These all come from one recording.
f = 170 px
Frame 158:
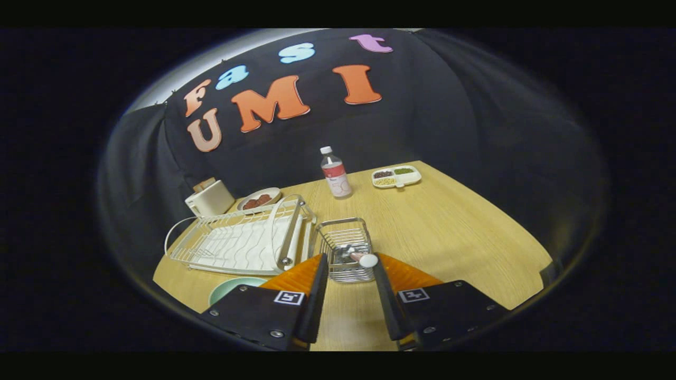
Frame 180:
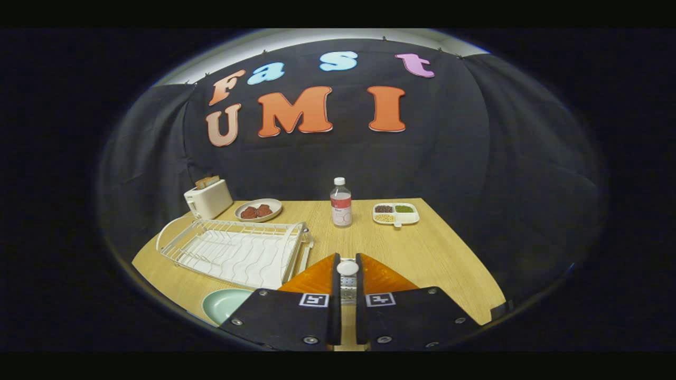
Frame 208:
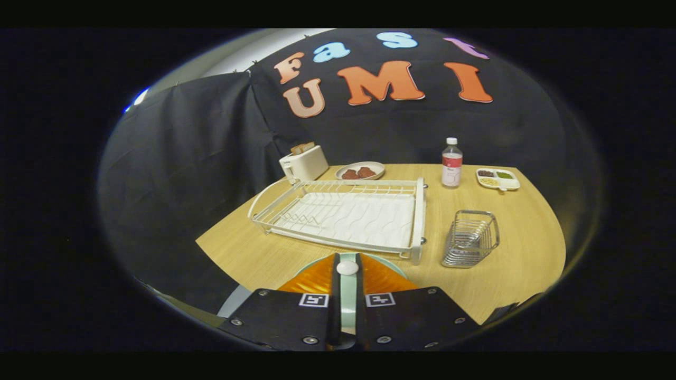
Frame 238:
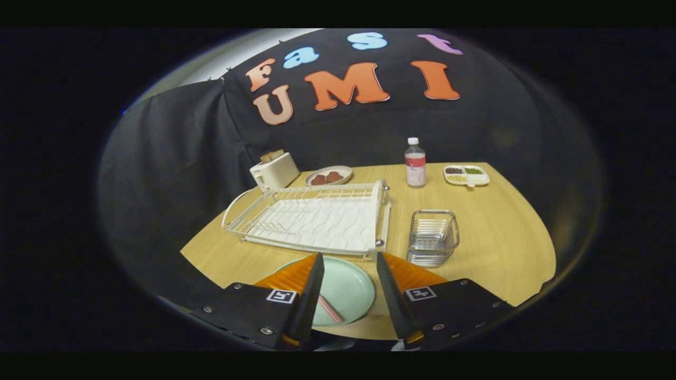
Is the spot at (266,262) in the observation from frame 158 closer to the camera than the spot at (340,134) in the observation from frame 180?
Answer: yep
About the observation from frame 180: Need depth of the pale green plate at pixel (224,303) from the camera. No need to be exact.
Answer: about 222 mm
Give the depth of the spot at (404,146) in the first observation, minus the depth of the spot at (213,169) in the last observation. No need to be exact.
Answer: -171 mm
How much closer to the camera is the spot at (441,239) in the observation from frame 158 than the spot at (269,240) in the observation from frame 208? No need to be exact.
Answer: 175 mm
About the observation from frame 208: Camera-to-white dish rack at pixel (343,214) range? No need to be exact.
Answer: about 458 mm
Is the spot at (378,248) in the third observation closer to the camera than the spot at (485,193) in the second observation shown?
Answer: yep
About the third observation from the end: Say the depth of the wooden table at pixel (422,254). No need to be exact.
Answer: about 381 mm
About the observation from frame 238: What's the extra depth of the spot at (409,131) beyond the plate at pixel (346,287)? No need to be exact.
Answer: about 306 mm
